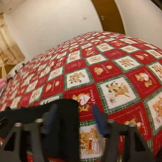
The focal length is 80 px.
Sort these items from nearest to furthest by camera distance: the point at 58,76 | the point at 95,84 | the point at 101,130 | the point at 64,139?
the point at 101,130, the point at 64,139, the point at 95,84, the point at 58,76

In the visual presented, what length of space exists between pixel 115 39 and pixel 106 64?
14.60 inches

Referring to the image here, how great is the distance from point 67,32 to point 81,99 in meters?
2.207

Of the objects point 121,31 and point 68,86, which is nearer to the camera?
point 68,86

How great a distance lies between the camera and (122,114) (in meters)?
0.128

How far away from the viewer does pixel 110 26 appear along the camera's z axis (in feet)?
5.995

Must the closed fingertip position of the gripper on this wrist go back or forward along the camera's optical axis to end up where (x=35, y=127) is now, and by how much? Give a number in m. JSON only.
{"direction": "back", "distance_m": 0.074}

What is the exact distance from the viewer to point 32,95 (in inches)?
11.06

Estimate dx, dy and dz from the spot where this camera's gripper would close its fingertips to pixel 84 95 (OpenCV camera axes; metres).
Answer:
(0.019, -0.008, 0.065)

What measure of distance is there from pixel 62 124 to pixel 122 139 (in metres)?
0.119

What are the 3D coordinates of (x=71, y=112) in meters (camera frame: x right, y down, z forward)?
(-0.019, 0.062, 0.143)

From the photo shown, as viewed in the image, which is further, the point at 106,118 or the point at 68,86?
the point at 68,86

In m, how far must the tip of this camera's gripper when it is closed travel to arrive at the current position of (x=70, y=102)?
0.037

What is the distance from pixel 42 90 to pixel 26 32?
2.363 metres

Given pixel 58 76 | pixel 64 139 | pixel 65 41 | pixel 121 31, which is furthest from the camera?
pixel 121 31

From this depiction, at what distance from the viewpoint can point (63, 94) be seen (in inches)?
8.43

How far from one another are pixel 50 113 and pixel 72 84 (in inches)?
6.34

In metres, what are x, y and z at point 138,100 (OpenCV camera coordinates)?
(0.130, 0.040, 0.134)

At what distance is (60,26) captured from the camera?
1682mm

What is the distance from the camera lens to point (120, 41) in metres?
0.400

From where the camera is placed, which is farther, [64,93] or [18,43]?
[18,43]

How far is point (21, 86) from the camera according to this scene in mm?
414

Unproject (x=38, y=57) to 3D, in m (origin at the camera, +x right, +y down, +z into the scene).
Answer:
(-0.651, -0.383, 1.032)

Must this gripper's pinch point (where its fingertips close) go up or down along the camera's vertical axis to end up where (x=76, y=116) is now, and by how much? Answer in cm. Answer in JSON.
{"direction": "down", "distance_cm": 2.6}

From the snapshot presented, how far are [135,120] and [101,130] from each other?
0.097 meters

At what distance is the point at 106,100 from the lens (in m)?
0.164

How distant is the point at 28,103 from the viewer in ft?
0.819
